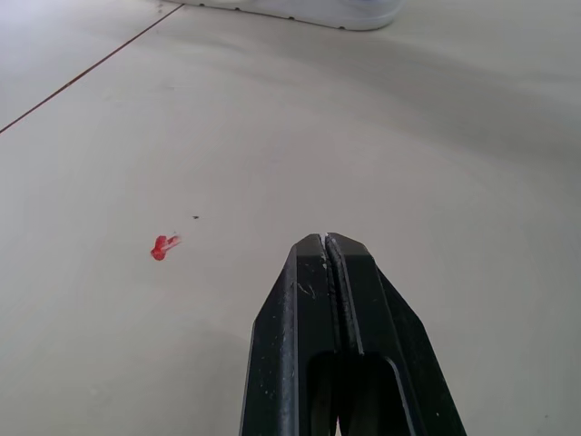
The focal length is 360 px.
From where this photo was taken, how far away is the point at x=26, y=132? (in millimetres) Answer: 204 mm.
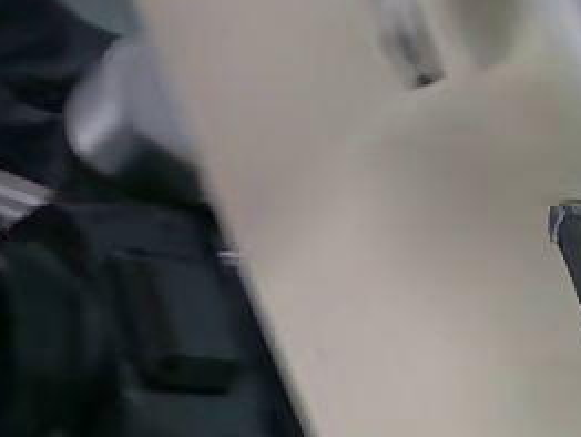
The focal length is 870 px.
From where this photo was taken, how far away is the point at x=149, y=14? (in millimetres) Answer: 251 mm.
